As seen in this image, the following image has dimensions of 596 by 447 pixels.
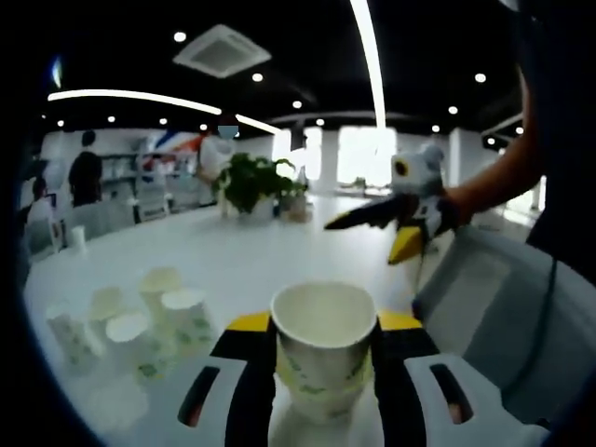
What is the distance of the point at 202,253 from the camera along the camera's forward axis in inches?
18.35

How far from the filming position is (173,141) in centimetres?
390.3

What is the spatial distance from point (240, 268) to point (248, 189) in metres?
0.408

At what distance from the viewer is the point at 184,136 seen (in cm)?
417.3

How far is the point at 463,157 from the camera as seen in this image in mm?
3375

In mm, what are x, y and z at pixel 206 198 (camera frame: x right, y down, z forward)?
(-869, -234, 1376)

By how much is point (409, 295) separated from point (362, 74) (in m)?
3.524

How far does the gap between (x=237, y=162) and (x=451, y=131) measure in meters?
5.183

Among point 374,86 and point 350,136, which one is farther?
point 350,136

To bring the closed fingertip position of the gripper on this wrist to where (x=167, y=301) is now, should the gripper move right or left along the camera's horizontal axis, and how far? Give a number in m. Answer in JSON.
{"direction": "left", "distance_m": 0.142}

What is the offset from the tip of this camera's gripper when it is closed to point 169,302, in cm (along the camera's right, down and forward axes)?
(-13.8, 2.0, 1.8)

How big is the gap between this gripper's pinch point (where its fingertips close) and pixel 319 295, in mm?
14

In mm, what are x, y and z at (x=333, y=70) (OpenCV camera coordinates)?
(279, -2592, 2479)

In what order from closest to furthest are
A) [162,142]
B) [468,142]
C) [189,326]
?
[189,326] → [468,142] → [162,142]

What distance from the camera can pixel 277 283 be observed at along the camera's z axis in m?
0.357

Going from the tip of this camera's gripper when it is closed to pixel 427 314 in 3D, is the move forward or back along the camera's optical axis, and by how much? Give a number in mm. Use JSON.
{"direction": "forward", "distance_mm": 133}

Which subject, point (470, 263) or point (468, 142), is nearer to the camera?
point (470, 263)

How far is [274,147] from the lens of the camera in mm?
5690

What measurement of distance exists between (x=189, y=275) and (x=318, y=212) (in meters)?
0.808

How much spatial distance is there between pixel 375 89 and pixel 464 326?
329.9 cm

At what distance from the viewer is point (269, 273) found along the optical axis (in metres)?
0.396

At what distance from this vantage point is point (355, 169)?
5.038 m

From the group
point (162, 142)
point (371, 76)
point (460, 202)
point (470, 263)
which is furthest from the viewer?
point (162, 142)

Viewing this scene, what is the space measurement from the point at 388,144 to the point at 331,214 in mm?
4515

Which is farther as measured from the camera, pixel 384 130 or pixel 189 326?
pixel 384 130

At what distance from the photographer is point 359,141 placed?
15.866 feet

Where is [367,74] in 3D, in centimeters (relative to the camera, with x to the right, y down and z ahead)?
(84.3, -257.7, 248.7)
